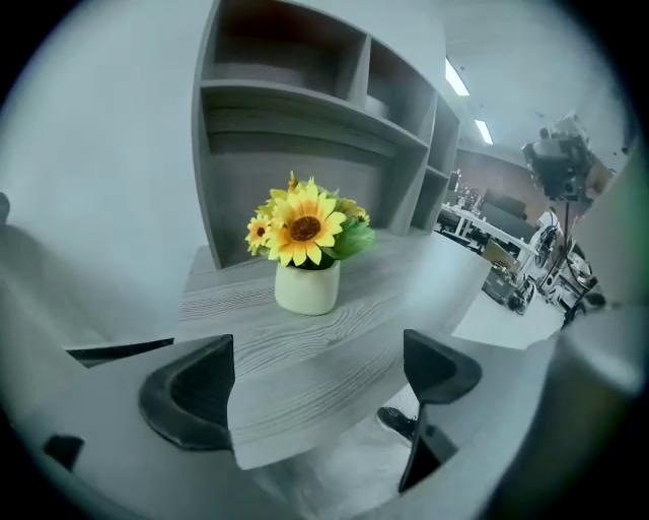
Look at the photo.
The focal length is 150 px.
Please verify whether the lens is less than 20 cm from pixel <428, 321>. nope
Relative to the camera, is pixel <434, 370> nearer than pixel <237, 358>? yep
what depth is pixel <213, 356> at 4.9 cm
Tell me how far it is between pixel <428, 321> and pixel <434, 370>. 26.4 cm
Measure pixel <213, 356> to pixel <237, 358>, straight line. 16.4 cm
